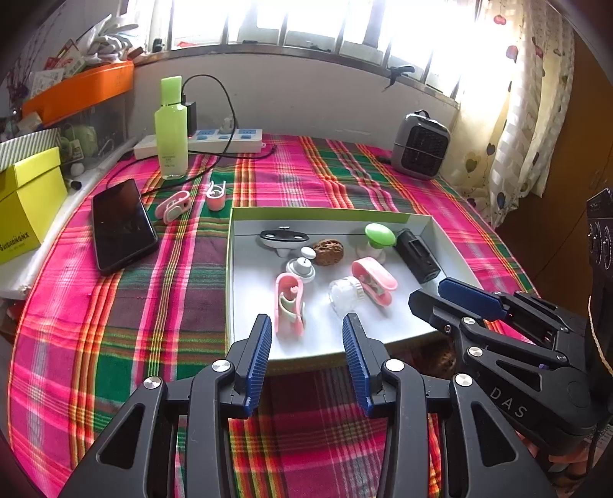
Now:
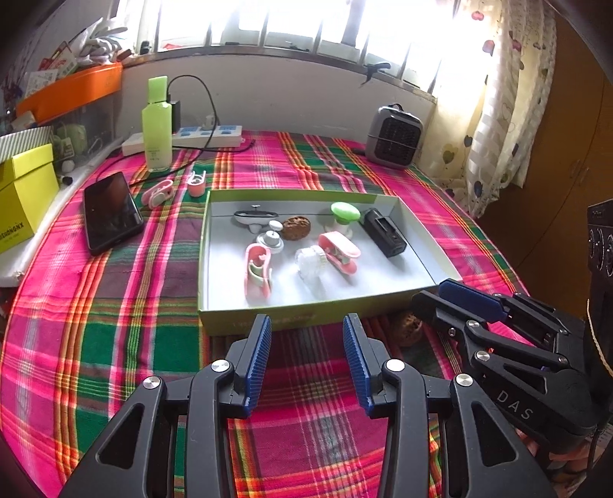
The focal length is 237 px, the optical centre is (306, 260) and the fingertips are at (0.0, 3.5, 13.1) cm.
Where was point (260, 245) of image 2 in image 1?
[291, 274]
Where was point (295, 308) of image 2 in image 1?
[334, 353]
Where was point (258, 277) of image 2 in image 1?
[290, 312]
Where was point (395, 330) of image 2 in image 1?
[431, 368]
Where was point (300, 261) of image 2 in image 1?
[335, 293]
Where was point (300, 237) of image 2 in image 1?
[332, 263]
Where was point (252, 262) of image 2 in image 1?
[283, 295]
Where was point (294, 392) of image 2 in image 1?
[327, 434]
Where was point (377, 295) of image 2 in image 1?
[417, 336]
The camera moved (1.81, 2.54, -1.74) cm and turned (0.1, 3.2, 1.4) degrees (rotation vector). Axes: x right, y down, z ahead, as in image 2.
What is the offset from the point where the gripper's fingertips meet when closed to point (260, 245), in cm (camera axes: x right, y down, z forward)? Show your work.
Same point in image 1: (291, 274)
Lens distortion: small
Without the rotation = (291, 274) rotated by (-0.1, -3.2, -1.4) degrees = (278, 275)
Parallax in y = 275 - 245 = 30 px
Pixels from centre = 275 - 260 = 15 px
Depth = (focal length * move down - pixels from centre * move ahead) / parallax = (237 * 2.54 - 15 * (-1.74)) / 30 = (601.98 - (-26.1)) / 30 = 628.08 / 30 = 20.9 cm
Right of the camera = (x - centre x) * depth / focal length = (260 - 306) * 20.9 / 237 = -4.1 cm
Down from the camera = (y - centre y) * depth / focal length = (245 - 260) * 20.9 / 237 = -1.3 cm
From the fingertips = (right, down, depth) - fingertips = (-4.1, -1.3, 20.9) - (0.0, 3.5, 13.1) = (-4.1, -4.8, 7.8) cm
Between the fingers? no
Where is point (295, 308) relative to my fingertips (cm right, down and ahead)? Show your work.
Same point in image 1: (334, 353)
Lens distortion: too large to triangulate
Depth ~ 15.1 cm
Right of the camera = (x - centre x) * depth / focal length = (295 - 306) * 15.1 / 237 = -0.7 cm
Down from the camera = (y - centre y) * depth / focal length = (308 - 260) * 15.1 / 237 = 3.1 cm
From the fingertips = (right, down, depth) - fingertips = (-0.7, 3.1, 15.1) - (0.0, 3.5, 13.1) = (-0.7, -0.4, 2.0) cm
Between the fingers? no
